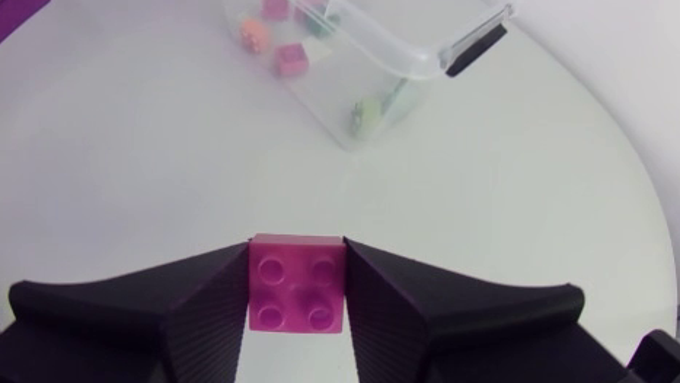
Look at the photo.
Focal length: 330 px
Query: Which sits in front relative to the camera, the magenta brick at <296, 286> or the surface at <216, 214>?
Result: the magenta brick at <296, 286>
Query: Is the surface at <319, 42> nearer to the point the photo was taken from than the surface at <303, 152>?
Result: yes
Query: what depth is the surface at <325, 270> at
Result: 10.5 cm
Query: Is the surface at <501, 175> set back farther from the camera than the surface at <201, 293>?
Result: yes
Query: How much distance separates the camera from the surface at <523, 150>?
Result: 38.8 cm
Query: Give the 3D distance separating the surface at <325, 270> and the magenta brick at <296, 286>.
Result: 1.1 cm
